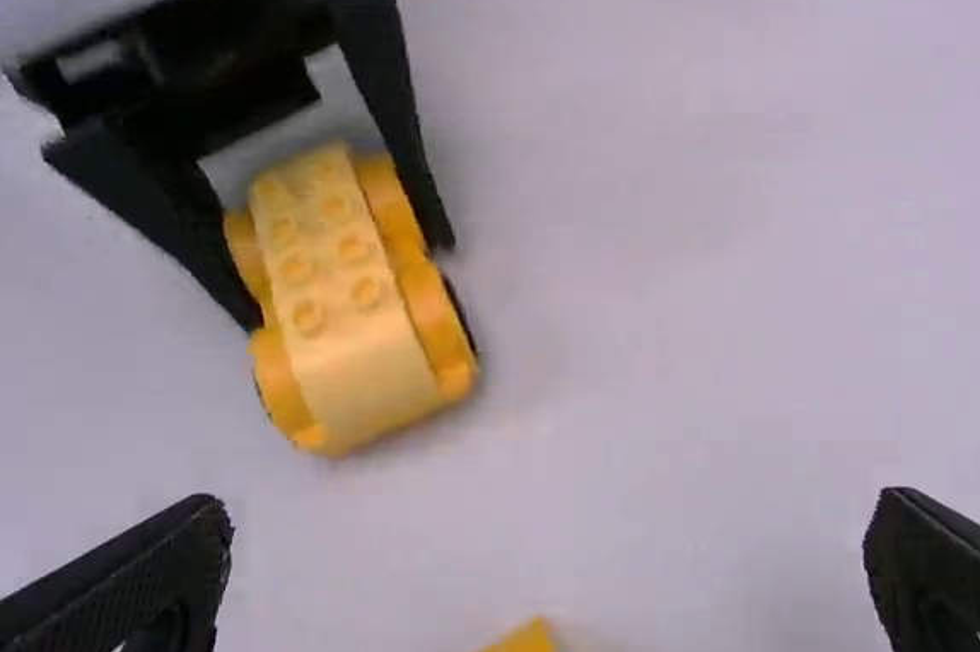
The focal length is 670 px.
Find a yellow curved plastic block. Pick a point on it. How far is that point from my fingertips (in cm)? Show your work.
Where the fingertips would meet: pixel (553, 530), depth ≈ 9.5 cm
Yellow curved plastic block: pixel (362, 352), depth ≈ 16.9 cm
Ahead = object depth − fingertip depth = 16.9 − 9.5 = 7.4 cm
Right of the fingertips ≈ -4.7 cm
Down from the fingertips ≈ -1.8 cm
Total distance = √(ahead² + right² + down²) = √(7.4² + (-4.7)² + (-1.8)²) = 8.9 cm
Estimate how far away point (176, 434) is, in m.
0.20
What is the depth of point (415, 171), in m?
0.20
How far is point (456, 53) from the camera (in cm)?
27.9
